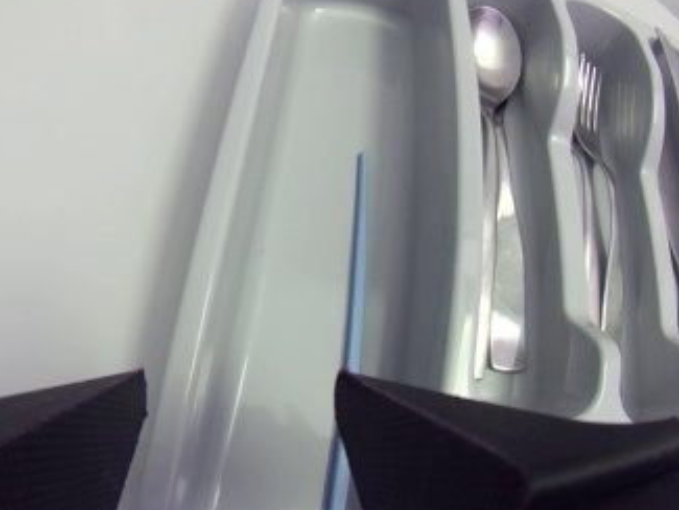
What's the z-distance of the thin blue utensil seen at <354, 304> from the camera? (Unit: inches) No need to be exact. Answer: 7 in
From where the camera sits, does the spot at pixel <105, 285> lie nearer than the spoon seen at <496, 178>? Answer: yes
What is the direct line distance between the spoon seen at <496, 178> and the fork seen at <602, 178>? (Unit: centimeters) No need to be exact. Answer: 8 cm
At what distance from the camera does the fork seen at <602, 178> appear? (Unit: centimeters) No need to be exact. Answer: 24 cm
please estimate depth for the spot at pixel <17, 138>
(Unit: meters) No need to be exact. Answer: 0.20 m
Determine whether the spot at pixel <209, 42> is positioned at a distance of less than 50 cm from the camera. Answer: yes
